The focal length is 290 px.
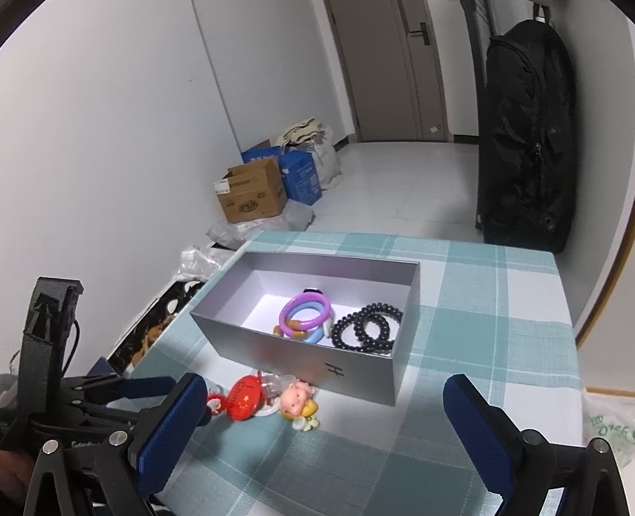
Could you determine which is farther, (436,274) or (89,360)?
(89,360)

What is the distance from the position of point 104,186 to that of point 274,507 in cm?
109.8

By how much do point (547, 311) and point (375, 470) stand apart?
0.714ft

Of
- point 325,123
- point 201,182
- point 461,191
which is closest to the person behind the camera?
point 201,182

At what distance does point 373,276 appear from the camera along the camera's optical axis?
248 millimetres

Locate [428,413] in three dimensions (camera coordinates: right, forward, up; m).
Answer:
(0.081, 0.173, -0.111)

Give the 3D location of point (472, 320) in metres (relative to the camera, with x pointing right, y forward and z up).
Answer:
(0.143, 0.231, -0.055)

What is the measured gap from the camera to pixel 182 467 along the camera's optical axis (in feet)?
0.55

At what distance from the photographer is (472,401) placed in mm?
74

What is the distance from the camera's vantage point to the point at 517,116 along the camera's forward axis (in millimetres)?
299

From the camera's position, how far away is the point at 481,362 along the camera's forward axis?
0.19 meters

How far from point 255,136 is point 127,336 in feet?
3.98

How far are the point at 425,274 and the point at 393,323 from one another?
80 millimetres

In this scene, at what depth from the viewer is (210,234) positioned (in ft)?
4.17

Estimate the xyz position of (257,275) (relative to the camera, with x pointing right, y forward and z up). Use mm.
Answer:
(-68, 317, -19)

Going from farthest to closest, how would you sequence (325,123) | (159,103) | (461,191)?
1. (325,123)
2. (461,191)
3. (159,103)

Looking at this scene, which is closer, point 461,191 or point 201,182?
point 201,182

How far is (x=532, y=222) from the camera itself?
14.13 inches

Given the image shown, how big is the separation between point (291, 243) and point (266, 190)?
32.52 inches

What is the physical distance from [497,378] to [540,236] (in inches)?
12.43

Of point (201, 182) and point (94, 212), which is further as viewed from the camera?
point (201, 182)

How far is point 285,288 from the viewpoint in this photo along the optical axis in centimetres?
31.0

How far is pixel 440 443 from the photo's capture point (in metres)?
0.15
